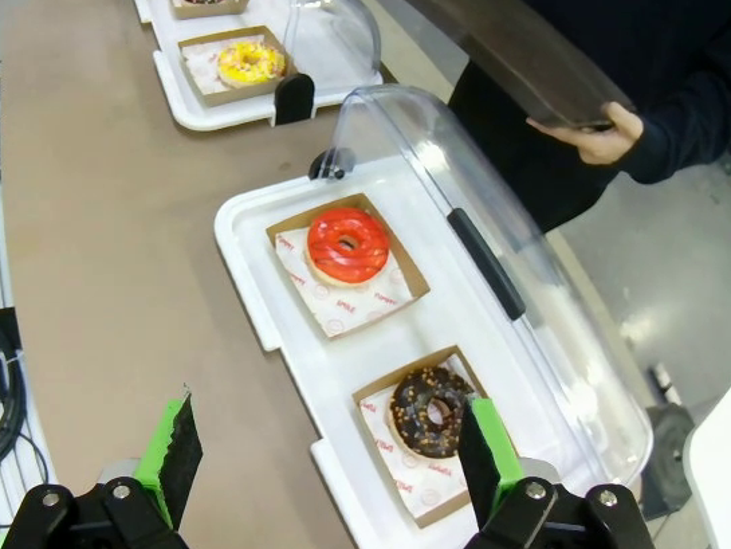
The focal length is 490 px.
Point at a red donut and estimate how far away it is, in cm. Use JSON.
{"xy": [349, 243], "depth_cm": 52.2}
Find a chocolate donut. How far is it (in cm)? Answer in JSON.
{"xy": [429, 399], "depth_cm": 45.1}
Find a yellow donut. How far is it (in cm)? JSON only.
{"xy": [247, 62], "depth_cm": 64.2}
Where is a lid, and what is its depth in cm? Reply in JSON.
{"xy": [385, 120], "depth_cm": 41.3}
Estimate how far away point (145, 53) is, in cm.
66.6
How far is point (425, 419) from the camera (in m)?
0.441
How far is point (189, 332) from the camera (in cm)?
48.3
